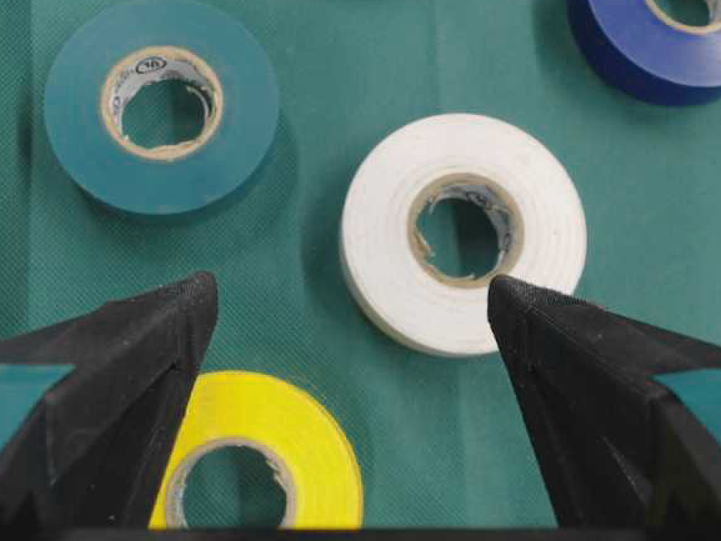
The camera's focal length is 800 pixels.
Query: Is the spot at pixel 451,145 less than 40 centimeters from the camera? Reply YES or NO.
Result: YES.
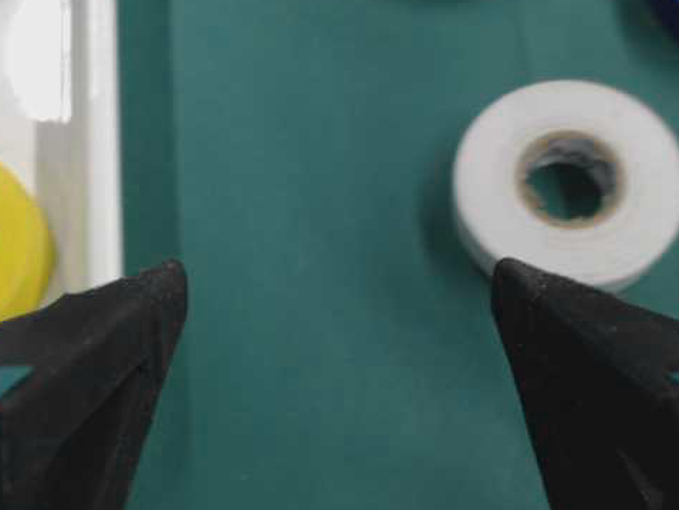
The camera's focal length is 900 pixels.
Query: Is the spot at pixel 368,321 less than 70 centimeters from the camera? Reply YES or NO.
Result: YES.
